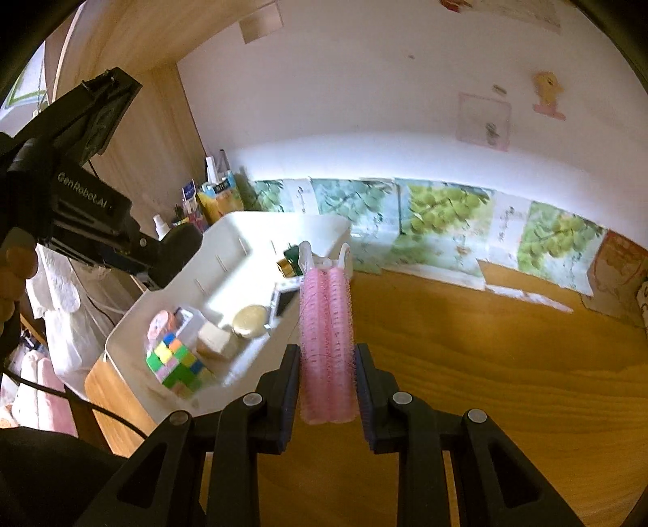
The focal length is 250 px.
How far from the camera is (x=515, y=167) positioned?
238mm

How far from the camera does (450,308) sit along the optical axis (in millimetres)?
291

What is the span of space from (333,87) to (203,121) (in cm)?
31.5

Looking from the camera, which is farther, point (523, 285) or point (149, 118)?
point (149, 118)

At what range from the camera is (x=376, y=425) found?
0.220 feet

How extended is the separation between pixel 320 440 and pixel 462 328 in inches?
8.08

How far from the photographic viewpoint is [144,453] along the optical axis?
44 millimetres

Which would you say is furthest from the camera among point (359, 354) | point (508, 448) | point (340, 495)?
point (340, 495)

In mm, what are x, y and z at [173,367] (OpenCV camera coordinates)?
(-180, 93, 240)

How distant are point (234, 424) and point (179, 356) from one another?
0.244 meters

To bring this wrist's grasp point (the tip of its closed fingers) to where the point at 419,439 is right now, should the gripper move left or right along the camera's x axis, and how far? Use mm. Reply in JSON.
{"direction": "right", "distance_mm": 24}

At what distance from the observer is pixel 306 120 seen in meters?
0.334

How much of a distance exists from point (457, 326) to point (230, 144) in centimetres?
52.0

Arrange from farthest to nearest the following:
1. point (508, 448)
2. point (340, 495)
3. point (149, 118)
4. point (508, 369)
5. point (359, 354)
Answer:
1. point (149, 118)
2. point (508, 369)
3. point (340, 495)
4. point (359, 354)
5. point (508, 448)

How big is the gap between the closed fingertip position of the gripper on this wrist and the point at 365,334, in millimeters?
171

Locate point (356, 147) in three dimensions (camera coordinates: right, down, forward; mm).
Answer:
(43, -211, 338)

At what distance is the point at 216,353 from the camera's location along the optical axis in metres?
0.293

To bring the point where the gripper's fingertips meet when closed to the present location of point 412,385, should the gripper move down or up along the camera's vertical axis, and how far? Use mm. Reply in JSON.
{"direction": "down", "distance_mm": 66}

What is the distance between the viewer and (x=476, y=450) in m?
0.048

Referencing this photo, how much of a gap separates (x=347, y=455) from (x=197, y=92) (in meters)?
0.651

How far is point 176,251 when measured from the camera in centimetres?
16.4

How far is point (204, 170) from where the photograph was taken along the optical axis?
18.83 inches

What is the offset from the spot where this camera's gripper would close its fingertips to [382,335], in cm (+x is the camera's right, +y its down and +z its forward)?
(6.3, 2.1, 15.9)

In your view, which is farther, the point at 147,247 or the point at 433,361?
the point at 433,361

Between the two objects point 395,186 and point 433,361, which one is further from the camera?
point 395,186

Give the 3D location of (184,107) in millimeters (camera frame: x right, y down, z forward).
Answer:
(-314, -393, 374)

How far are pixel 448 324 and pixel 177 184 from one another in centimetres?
55.8
